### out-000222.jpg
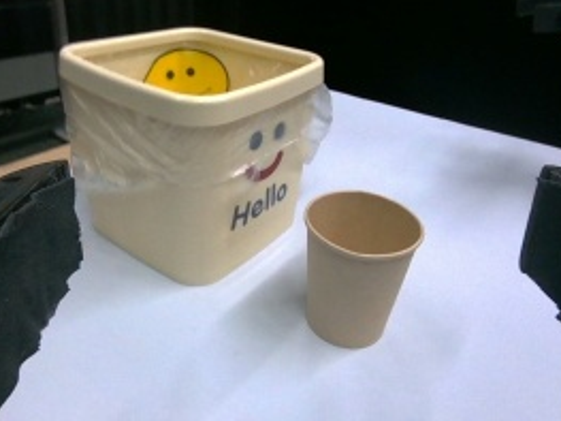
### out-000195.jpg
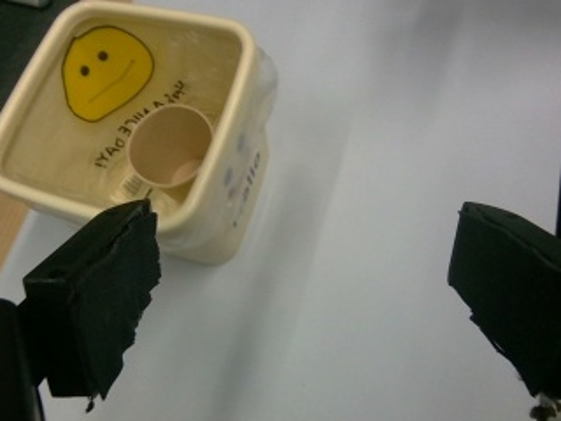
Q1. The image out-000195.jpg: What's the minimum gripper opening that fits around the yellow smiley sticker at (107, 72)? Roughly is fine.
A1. 8 cm

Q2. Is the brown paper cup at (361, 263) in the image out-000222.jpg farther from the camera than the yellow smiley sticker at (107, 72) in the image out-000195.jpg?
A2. nope

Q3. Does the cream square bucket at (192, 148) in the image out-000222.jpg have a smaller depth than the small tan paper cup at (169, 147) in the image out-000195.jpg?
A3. yep

